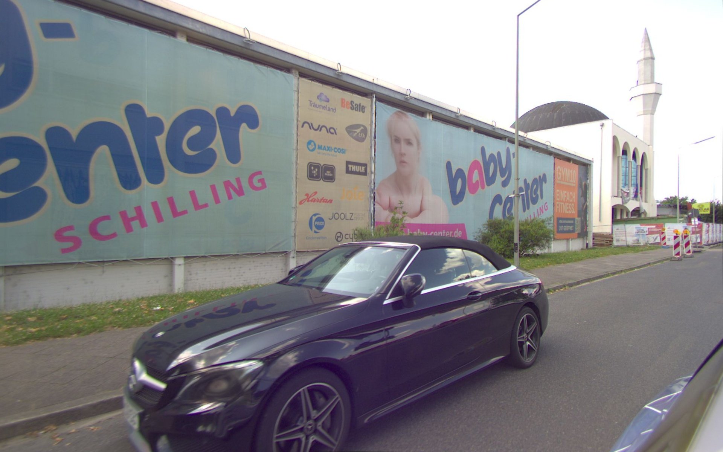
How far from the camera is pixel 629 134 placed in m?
41.1

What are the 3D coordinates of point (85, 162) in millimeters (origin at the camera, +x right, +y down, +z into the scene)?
(-6617, -1400, 9122)

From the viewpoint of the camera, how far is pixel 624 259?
16798 mm

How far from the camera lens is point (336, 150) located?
14.2 m

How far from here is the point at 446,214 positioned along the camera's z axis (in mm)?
18893

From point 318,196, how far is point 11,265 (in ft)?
27.9

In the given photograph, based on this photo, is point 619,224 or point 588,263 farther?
point 619,224

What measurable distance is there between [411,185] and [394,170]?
1.25m

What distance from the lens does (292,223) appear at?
12992mm

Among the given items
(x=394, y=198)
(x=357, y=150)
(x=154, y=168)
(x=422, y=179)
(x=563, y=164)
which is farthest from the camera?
(x=563, y=164)

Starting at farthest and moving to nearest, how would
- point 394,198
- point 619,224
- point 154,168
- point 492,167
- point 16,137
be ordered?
point 619,224
point 492,167
point 394,198
point 154,168
point 16,137

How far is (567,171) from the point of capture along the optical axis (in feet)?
96.7

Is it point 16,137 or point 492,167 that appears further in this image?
point 492,167

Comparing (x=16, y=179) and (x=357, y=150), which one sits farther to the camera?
(x=357, y=150)

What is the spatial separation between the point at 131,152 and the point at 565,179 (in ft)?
96.5

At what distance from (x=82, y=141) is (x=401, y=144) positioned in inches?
458

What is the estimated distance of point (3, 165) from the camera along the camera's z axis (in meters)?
8.15

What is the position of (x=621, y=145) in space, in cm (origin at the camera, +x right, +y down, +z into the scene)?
(2803, -780, 3964)

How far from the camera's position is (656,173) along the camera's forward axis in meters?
50.2

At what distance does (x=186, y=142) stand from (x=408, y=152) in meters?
9.58

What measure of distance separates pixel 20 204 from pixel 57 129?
1.82 m

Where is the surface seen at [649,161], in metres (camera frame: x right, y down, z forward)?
(37.68, -7.50, 48.07)

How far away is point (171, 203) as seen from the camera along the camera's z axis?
1046cm
